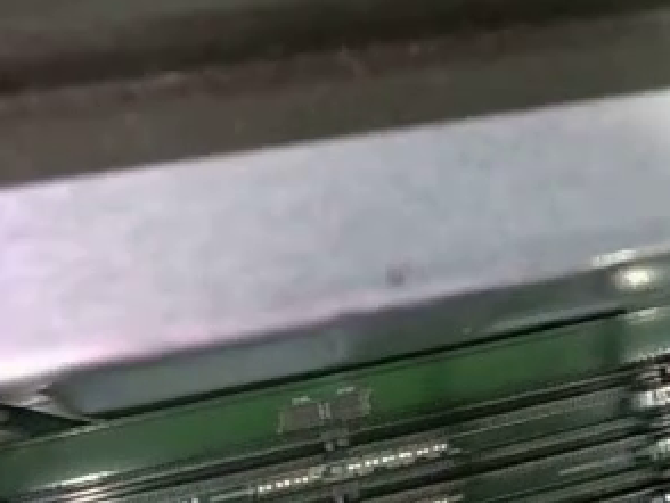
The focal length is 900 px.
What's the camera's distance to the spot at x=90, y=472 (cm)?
17.9 cm

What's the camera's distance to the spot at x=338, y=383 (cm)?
18.2 cm

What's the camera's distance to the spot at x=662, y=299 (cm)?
18.2 cm

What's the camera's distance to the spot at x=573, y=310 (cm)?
17.7 cm

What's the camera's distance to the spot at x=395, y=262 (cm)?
3.4 cm

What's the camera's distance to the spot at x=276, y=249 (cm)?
3.4 cm

